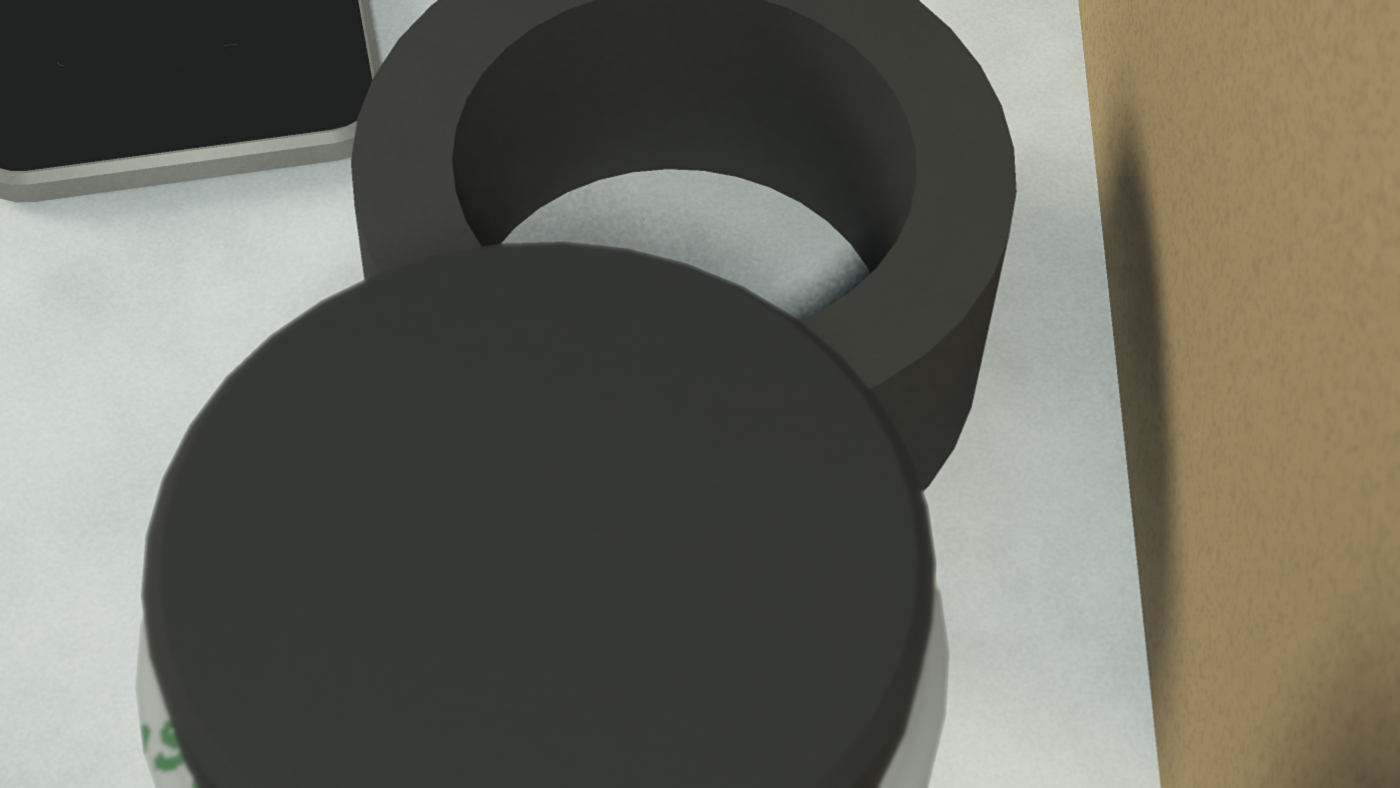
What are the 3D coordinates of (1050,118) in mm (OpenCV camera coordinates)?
(68, -53, 462)

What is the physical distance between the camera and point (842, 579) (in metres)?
0.23

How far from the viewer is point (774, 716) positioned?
0.734 feet

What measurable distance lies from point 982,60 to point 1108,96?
0.04 m

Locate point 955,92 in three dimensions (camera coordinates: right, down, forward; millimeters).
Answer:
(43, -51, 400)

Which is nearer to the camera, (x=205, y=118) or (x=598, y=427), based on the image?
(x=598, y=427)

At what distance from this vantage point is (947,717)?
1.266 feet

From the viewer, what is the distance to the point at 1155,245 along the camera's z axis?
0.40 metres

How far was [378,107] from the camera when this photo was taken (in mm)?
394

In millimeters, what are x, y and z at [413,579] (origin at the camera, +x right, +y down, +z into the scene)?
(-28, 18, 231)

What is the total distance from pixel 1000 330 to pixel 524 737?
8.88 inches

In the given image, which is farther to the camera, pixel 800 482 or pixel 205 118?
pixel 205 118

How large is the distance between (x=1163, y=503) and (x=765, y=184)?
0.349 ft

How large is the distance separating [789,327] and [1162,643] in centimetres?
15.4

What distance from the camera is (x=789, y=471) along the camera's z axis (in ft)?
0.79

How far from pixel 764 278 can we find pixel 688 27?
49 millimetres

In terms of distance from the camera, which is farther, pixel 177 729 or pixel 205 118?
pixel 205 118

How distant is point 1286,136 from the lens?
315 mm

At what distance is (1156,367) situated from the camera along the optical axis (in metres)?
0.39

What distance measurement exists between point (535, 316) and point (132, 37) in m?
0.23

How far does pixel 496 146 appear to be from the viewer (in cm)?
41.7
